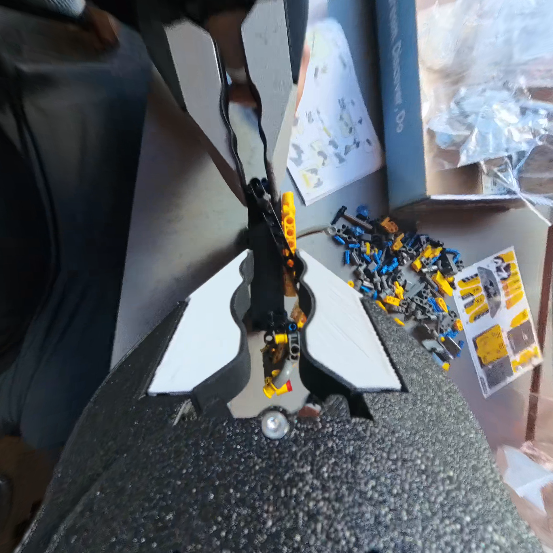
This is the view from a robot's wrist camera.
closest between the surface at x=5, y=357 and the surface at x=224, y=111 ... surface at x=224, y=111
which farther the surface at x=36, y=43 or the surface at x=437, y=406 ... surface at x=36, y=43
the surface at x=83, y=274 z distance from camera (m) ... 0.304
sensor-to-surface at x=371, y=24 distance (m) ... 0.287
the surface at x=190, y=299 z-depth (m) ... 0.095
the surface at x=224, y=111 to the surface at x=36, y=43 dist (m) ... 1.170
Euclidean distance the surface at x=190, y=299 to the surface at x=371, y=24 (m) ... 0.404
